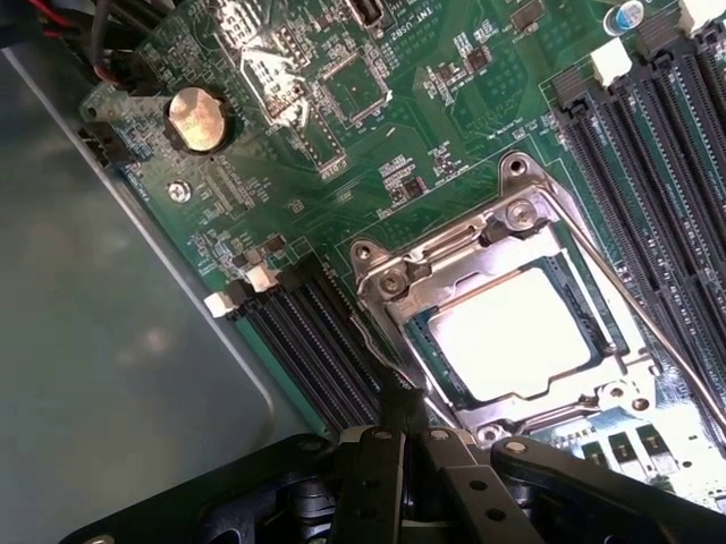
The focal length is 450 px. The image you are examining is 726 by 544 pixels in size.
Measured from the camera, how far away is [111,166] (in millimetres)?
152

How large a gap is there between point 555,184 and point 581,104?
0.025m

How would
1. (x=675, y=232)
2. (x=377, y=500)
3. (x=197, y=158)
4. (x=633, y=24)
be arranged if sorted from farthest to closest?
(x=197, y=158)
(x=675, y=232)
(x=633, y=24)
(x=377, y=500)

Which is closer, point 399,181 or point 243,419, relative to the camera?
point 399,181

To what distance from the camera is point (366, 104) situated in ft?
0.445

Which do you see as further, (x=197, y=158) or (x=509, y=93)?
(x=197, y=158)

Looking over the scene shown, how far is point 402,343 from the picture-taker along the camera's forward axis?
16.0cm

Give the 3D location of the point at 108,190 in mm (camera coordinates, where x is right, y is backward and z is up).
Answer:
(-90, -156, 30)

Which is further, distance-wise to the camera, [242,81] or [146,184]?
[146,184]

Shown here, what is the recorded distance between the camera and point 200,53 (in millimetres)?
140

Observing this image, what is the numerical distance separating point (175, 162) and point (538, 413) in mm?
155

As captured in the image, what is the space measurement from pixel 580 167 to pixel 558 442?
10.1 centimetres

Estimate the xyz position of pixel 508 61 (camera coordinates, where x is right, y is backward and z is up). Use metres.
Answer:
(0.041, -0.123, 0.060)

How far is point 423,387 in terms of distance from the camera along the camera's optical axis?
16.6 cm

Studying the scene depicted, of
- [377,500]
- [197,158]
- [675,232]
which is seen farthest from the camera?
[197,158]

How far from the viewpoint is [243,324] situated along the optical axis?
0.172 metres

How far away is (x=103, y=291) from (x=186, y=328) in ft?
0.098

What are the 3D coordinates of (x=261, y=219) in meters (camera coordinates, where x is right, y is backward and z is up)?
(-0.035, -0.157, 0.020)

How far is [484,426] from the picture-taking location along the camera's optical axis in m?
0.162

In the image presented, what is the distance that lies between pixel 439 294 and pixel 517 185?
0.135 ft

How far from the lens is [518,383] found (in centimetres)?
15.2

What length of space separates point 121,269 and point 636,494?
6.06 inches

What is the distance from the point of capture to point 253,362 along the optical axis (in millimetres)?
177
